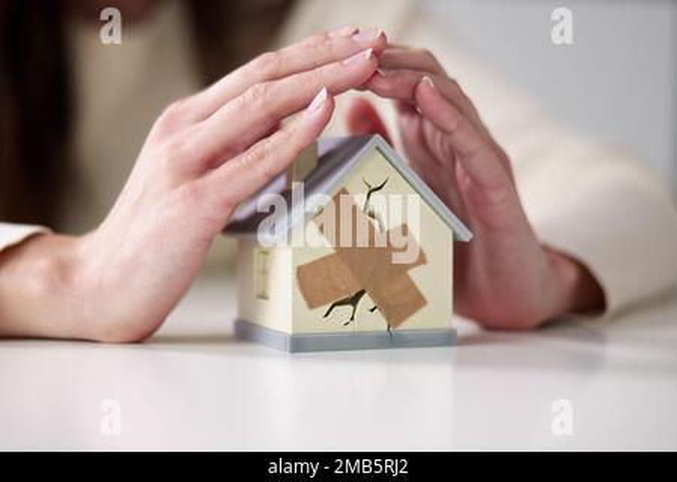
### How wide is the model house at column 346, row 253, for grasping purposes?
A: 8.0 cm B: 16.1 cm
A

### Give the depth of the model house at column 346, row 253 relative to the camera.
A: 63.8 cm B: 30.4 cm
A

